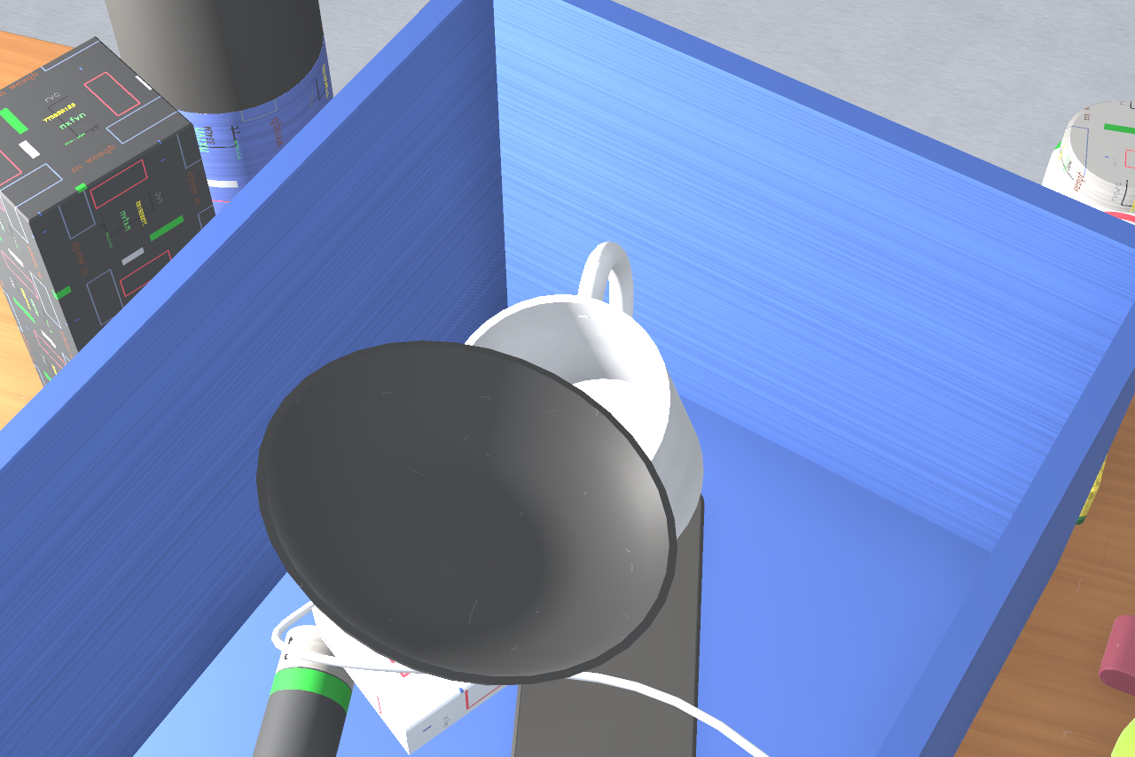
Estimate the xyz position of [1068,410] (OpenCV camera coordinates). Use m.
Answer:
(0.198, 0.013, 0.690)

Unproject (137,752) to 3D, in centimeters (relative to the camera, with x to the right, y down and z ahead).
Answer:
(-18.0, 15.7, 73.2)

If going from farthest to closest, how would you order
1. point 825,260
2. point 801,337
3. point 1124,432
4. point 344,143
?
point 1124,432, point 801,337, point 825,260, point 344,143

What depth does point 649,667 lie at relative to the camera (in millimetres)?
746

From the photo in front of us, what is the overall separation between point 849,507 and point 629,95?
0.225 m

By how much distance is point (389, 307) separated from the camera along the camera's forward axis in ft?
2.468

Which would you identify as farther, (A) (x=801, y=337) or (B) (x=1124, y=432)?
(B) (x=1124, y=432)

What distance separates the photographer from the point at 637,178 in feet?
2.421

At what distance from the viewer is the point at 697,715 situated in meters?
0.679

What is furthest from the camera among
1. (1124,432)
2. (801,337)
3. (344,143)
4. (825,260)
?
(1124,432)

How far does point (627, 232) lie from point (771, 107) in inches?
4.95

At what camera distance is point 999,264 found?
653mm

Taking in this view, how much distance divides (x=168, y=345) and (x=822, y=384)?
298 mm

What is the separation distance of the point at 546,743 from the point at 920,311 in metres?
0.234

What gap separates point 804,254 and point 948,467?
12.3 cm

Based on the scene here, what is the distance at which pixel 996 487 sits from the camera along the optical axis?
752 millimetres

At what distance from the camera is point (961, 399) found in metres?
0.722

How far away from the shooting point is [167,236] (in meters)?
0.712

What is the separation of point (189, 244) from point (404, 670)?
192 millimetres

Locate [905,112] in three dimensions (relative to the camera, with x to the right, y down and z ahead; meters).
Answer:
(0.398, -0.314, 2.056)

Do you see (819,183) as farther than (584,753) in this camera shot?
No

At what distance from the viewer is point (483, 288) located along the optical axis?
0.833 meters
